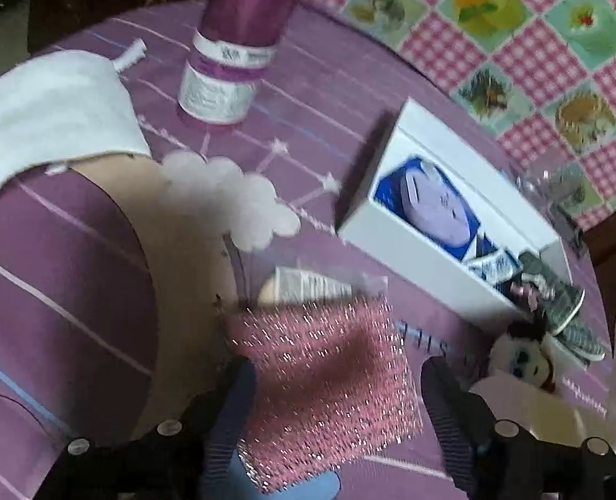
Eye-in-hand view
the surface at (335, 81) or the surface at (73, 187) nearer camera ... The surface at (73, 187)
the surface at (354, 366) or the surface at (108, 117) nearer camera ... The surface at (354, 366)
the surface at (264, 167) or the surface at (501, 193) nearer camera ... The surface at (264, 167)
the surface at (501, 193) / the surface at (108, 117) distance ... 0.396m
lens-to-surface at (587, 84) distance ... 0.349m
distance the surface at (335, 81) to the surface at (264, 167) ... 0.198m
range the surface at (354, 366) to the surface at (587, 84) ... 0.578m
